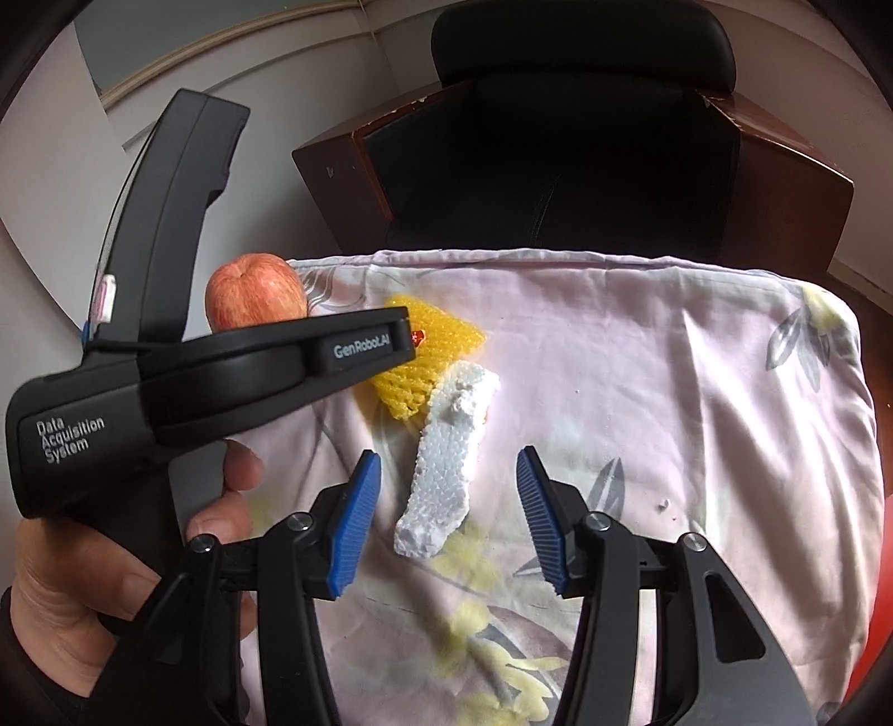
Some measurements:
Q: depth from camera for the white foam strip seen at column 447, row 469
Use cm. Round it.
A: Roughly 14 cm.
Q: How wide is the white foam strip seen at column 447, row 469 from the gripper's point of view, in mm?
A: Roughly 26 mm.
